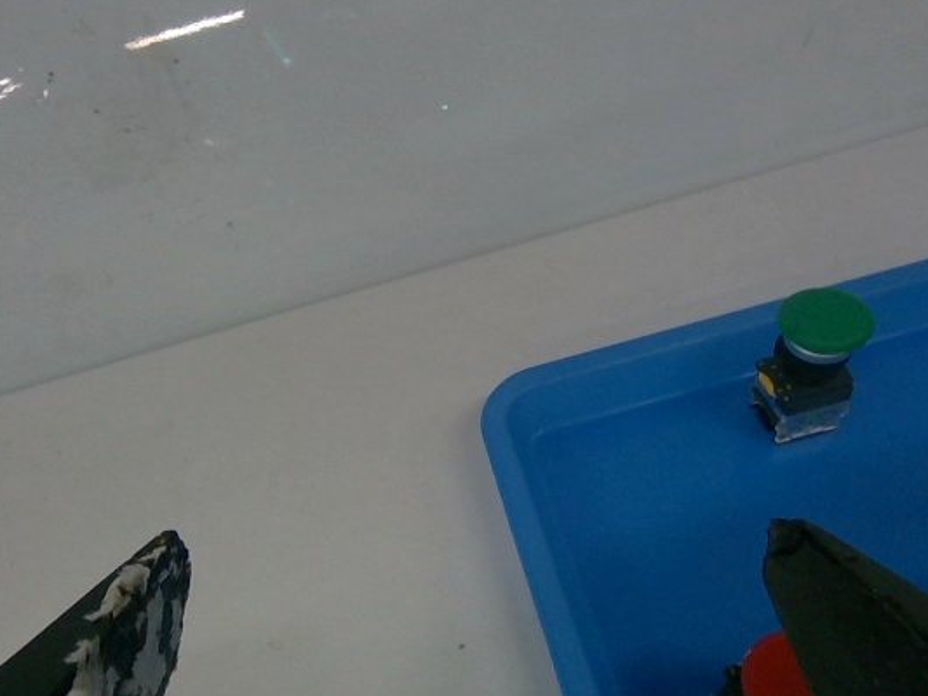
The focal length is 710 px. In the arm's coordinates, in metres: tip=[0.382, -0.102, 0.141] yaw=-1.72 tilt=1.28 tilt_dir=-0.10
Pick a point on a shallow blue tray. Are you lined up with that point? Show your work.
Shallow blue tray: pixel (643, 477)
Where the gripper would land if lowered vertically: below the picture
Gap right in the picture ~ 0.068 m
Gap up in the picture ~ 0.161 m
Picture right, in the arm's axes = (cos(yaw), sin(yaw)) = (cos(-1.72), sin(-1.72)) = (-0.149, -0.989)
Picture up, in the arm's axes = (-sin(yaw), cos(yaw)) = (0.989, -0.149)
Move = gap right * picture right + gap up * picture up = 0.068 * (-0.149, -0.989) + 0.161 * (0.989, -0.149) = (0.149, -0.091) m
New position = tip + move = (0.382, -0.102) + (0.149, -0.091) = (0.531, -0.193) m
Length of the move = sqrt(0.149**2 + (-0.091)**2) = 0.175 m
Lined up (within 0.02 m)? 0.175 >= 0.02, so no
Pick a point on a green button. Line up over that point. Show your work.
Green button: pixel (826, 321)
Where the gripper would land if lowered vertically: below the picture
Gap right in the picture ~ 0.148 m
Gap up in the picture ~ 0.180 m
Picture right, in the arm's axes = (cos(yaw), sin(yaw)) = (cos(-1.72), sin(-1.72)) = (-0.149, -0.989)
Picture up, in the arm's axes = (-sin(yaw), cos(yaw)) = (0.989, -0.149)
Move = gap right * picture right + gap up * picture up = 0.148 * (-0.149, -0.989) + 0.180 * (0.989, -0.149) = (0.156, -0.173) m
New position = tip + move = (0.382, -0.102) + (0.156, -0.173) = (0.538, -0.275) m
Length of the move = sqrt(0.156**2 + (-0.173)**2) = 0.233 m
Lined up to begin with (within 0.02 m)? 0.233 >= 0.02, so no
